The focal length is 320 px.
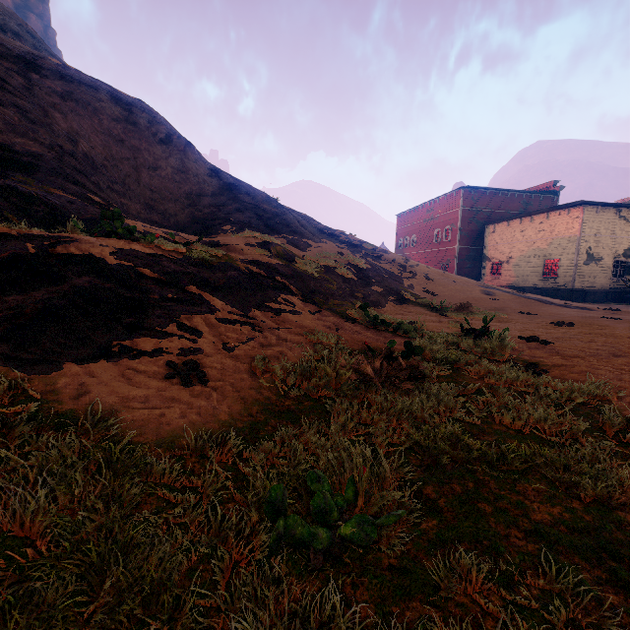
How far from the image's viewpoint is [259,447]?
230 centimetres

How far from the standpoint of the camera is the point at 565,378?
4.53 m

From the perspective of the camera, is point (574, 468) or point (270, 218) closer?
point (574, 468)

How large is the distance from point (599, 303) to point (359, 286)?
74.1 ft

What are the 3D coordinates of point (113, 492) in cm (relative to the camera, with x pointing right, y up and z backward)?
(-102, -90, -160)

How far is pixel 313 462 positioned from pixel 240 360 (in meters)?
1.94

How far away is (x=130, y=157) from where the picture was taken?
1306 cm

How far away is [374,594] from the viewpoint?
1.35 metres

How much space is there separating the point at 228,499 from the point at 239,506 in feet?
0.26

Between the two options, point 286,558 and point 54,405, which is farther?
point 54,405

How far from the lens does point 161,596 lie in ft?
4.00

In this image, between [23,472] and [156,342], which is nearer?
[23,472]

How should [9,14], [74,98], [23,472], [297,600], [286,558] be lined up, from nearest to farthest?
[297,600]
[286,558]
[23,472]
[74,98]
[9,14]

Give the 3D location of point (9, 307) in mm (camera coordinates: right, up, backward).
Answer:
(-2886, 70, -2975)

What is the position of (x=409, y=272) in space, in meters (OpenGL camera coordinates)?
(5.64, 2.57, -18.91)

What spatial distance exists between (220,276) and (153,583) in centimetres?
518

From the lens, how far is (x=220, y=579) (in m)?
1.31

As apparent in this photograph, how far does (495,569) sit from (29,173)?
35.2 ft

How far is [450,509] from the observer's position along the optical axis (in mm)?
1857

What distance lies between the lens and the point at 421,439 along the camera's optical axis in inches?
93.3

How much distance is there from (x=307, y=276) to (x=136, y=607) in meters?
8.72

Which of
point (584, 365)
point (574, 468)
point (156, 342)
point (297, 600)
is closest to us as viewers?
point (297, 600)

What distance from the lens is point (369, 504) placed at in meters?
1.76
